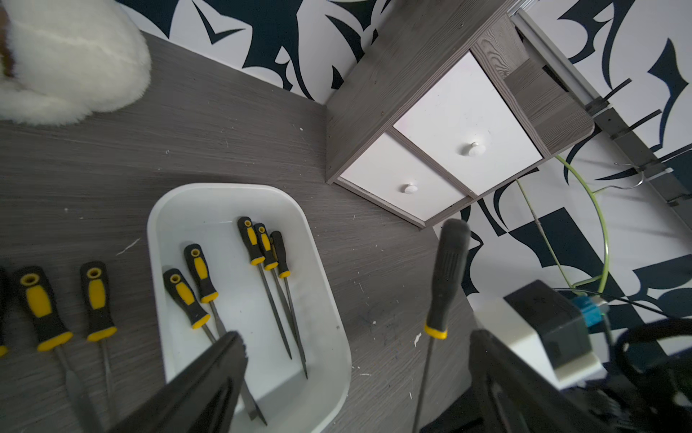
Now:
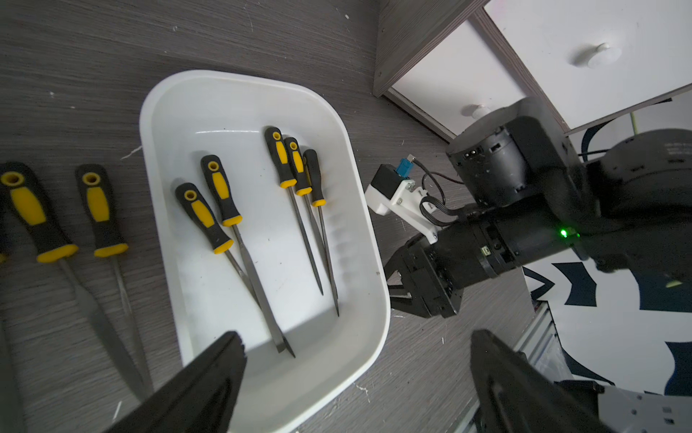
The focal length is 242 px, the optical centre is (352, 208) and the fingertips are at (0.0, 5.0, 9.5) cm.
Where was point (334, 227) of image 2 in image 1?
[298, 294]
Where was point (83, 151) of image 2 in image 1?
[85, 252]
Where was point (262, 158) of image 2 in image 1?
[235, 242]
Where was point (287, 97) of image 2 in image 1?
[256, 194]
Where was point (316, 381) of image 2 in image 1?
out of view
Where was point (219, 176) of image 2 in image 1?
[199, 261]
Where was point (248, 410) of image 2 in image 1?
out of view
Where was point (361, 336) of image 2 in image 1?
[326, 389]
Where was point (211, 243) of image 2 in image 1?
[190, 319]
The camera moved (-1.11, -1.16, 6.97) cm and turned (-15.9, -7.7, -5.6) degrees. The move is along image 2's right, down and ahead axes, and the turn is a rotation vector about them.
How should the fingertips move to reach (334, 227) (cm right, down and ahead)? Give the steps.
Match in image 1: (298, 294)
Lens distortion: small
Corrected for the turn = (298, 294) rotated by (15.9, 7.7, 5.6) degrees = (329, 219)
Parallax in y = 219 - 227 = -8 px, too small to triangulate
Depth by eye ~ 27.3 cm
Right of the camera = (x - centre x) * depth / focal length = (334 - 352) * 27.3 / 242 = -2.0 cm
Down from the camera = (y - centre y) * depth / focal length = (227 - 208) * 27.3 / 242 = 2.1 cm
Offset = (right, down, depth) - fingertips = (-2.0, 2.1, 27.3) - (0.0, 5.0, 9.5) = (-2.0, -2.9, 17.8) cm
Between the fingers? no
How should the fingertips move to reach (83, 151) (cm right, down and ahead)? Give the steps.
Match in image 1: (85, 252)
Lens distortion: small
Corrected for the turn = (85, 252) rotated by (15.9, 7.7, 5.6) degrees = (148, 161)
Parallax in x = 148 - 83 = 65 px
Pixels from centre = 148 - 352 = -204 px
Depth = (focal length * move right - pixels from centre * move ahead) / parallax = (242 * (-1.11) - (-204) * 6.97) / 65 = (-268.62 - (-1421.88)) / 65 = 1153.26 / 65 = 17.7 cm
Right of the camera ~ -19.8 cm
Down from the camera ~ -3.9 cm
Offset = (right, down, depth) - fingertips = (-19.8, -3.9, 17.7) - (0.0, 5.0, 9.5) = (-19.8, -8.9, 8.2) cm
Between the fingers? no
